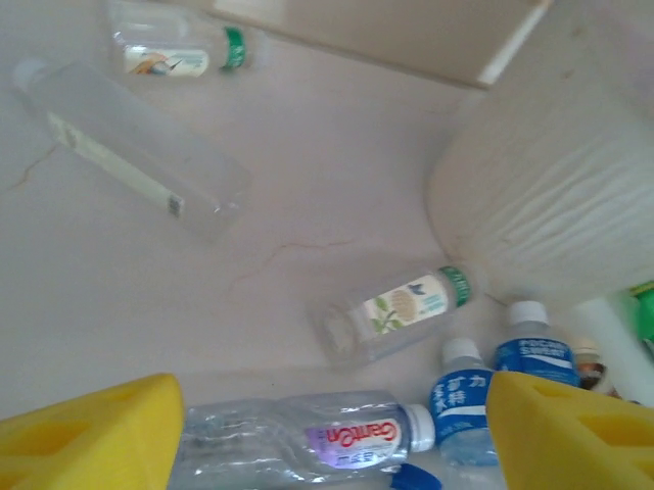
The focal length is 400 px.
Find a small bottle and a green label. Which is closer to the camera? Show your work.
Small bottle: pixel (330, 438), depth ≈ 24.4 cm
Green label: pixel (457, 278), depth ≈ 35.3 cm
Comparison: 24.4 < 35.3
Closer to the camera: small bottle
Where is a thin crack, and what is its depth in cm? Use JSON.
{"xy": [280, 249], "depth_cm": 36.0}
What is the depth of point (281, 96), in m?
0.457
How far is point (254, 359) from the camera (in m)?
0.307
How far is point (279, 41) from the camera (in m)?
0.507
